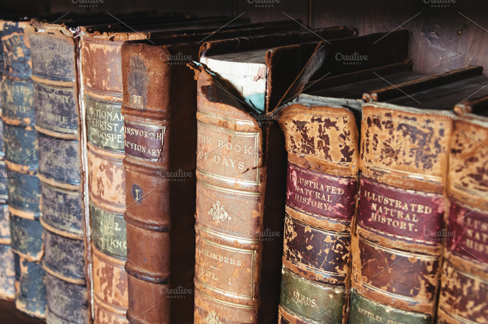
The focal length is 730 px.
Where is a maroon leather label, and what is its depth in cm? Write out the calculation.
Pixel: (399, 211)
Opposite edges: (359, 202), (442, 221)
Size in pixels = √((442 - 359)² + (221 - 202)²) = 85 px
Physical size ≈ 4.7 cm
Depth = focal length · physical size / size in pixels = 730 · 4.7 / 85 = 40.4 cm
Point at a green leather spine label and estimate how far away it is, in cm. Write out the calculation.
Pixel: (104, 124)
Opposite edges: (89, 95), (114, 150)
Size in pixels = √((114 - 89)² + (150 - 95)²) = 60 px
Physical size ≈ 4.5 cm
Depth = focal length · physical size / size in pixels = 730 · 4.5 / 60 = 54.8 cm
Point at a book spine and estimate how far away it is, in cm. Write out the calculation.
Pixel: (62, 172)
Opposite edges: (52, 26), (69, 320)
Size in pixels = √((69 - 52)² + (320 - 26)²) = 294 px
Physical size ≈ 23.9 cm
Depth = focal length · physical size / size in pixels = 730 · 23.9 / 294 = 59.3 cm
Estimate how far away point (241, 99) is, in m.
0.448
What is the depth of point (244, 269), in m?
0.468
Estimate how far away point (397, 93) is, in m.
0.426
